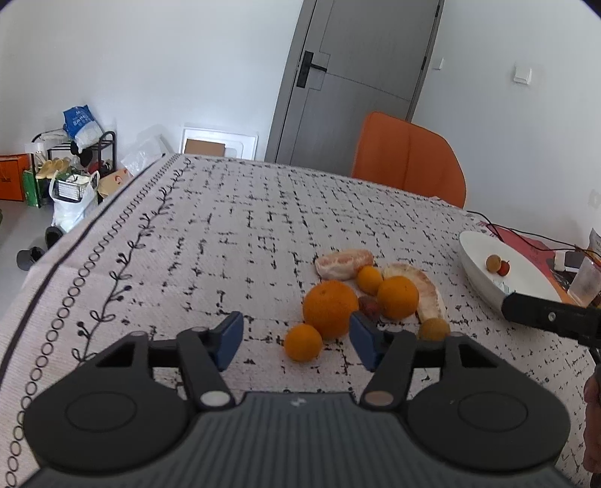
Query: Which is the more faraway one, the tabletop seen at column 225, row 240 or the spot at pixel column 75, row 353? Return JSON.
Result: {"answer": "tabletop seen at column 225, row 240"}
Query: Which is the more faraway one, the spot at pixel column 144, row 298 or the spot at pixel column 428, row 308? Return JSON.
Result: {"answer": "spot at pixel column 428, row 308"}
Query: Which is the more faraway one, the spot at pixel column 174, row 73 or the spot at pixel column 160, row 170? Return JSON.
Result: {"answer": "spot at pixel column 174, row 73"}
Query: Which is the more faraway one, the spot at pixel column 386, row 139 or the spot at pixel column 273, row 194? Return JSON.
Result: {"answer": "spot at pixel column 386, row 139"}
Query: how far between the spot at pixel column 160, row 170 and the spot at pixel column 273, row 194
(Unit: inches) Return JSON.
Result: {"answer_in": 7.1}
